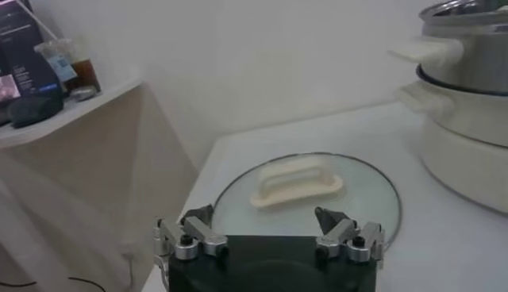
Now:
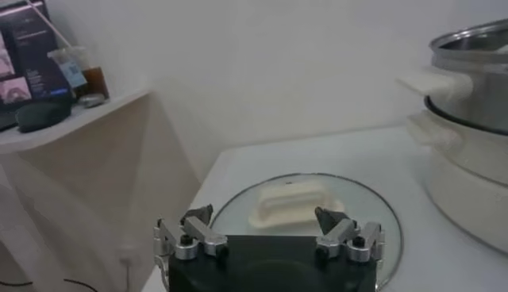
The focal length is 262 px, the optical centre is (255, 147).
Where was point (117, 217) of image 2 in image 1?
[117, 212]
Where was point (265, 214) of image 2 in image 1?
[266, 192]
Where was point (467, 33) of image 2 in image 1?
[456, 3]
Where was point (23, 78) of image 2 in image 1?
[10, 76]
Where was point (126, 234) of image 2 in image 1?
[127, 228]
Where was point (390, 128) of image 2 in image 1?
[383, 105]
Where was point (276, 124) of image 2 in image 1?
[271, 109]
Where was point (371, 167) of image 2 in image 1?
[367, 143]
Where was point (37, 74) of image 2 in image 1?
[24, 71]
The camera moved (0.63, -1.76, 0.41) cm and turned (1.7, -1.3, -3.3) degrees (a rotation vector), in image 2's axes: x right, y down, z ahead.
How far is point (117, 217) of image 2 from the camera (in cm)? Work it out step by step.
Match in image 1: (117, 212)
Lens distortion: small
With the camera's turn undone = (117, 212) rotated by (-1.7, 1.3, 3.3) degrees = (120, 212)
Shift in y = 212 - 217 = -5 px, too small to triangulate
Depth ≈ 91.3 cm
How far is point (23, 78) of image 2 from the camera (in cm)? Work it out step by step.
Match in image 1: (10, 76)
Lens distortion: small
With the camera's turn undone = (10, 76) rotated by (-1.7, 1.3, 3.3) degrees = (27, 72)
Shift in y = 72 - 78 = -6 px, too small to triangulate
Depth ≈ 68.8 cm
